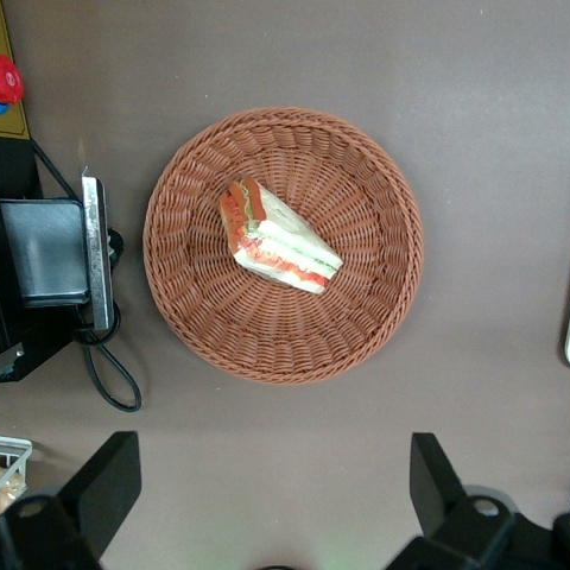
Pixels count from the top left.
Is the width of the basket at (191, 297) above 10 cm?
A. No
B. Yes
B. Yes
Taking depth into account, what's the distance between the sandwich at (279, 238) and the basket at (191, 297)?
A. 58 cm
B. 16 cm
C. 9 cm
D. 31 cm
B. 16 cm
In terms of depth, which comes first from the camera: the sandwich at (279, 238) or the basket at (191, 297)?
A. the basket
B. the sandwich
B. the sandwich
